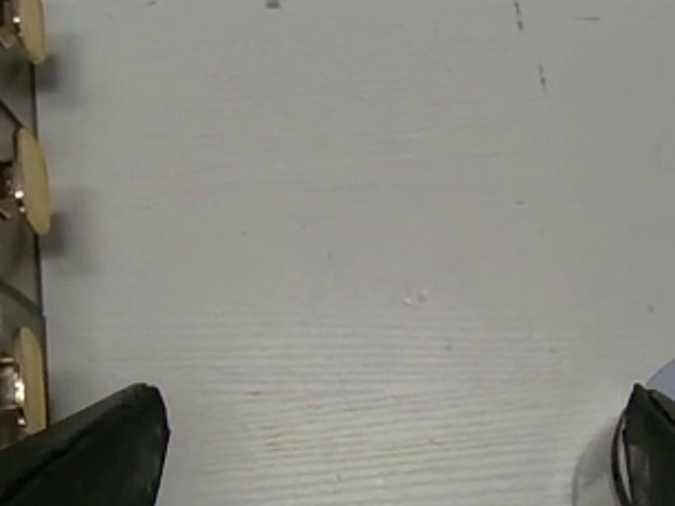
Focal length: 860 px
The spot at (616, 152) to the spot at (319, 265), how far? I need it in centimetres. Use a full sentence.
As the crow flies, the spot at (616, 152) to the spot at (319, 265) is 13.3 cm.

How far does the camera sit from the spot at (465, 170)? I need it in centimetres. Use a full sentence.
Measured from the camera, the spot at (465, 170) is 36.1 cm away.

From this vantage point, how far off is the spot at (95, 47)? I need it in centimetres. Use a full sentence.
The camera is separated from the spot at (95, 47) by 40.5 cm.

